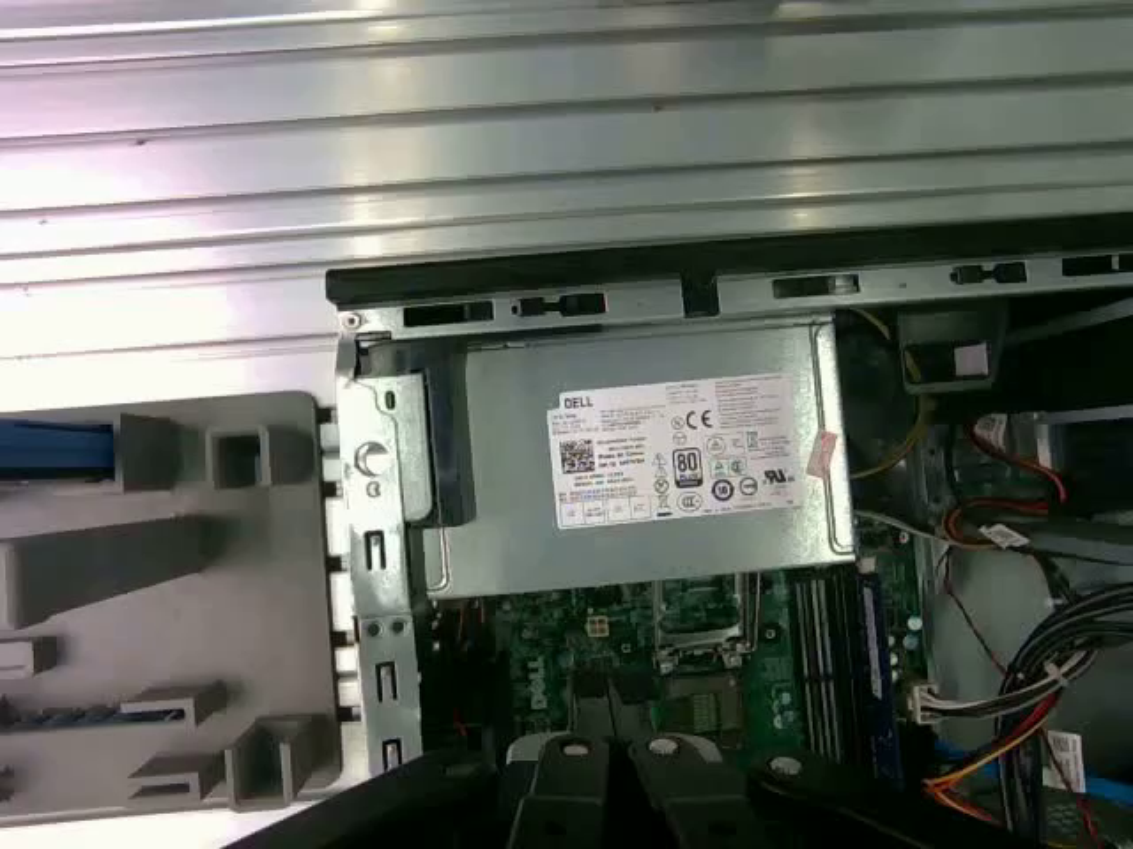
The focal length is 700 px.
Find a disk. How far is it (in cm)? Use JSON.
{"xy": [53, 451], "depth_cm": 29.2}
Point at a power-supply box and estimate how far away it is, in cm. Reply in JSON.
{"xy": [655, 451], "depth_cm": 22.0}
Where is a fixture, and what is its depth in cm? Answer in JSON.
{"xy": [179, 586], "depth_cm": 36.2}
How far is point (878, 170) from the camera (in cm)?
38.8
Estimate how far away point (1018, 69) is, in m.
0.394
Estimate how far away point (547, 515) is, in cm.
21.9
